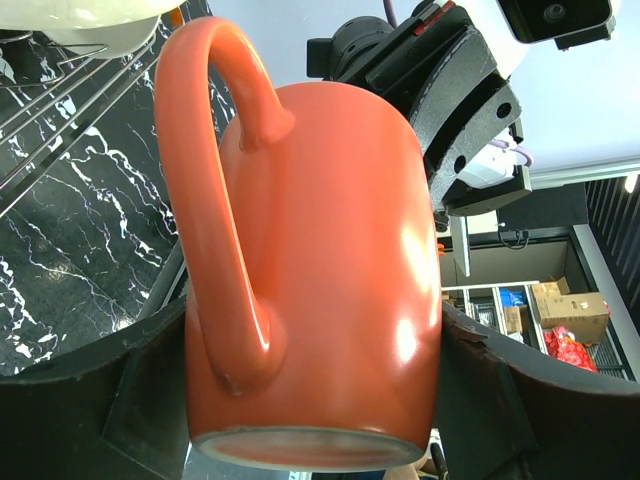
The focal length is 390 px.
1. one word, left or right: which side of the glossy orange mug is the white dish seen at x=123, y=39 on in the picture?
left
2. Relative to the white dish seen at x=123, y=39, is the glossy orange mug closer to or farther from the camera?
closer
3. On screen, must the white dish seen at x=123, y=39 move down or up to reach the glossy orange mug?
down
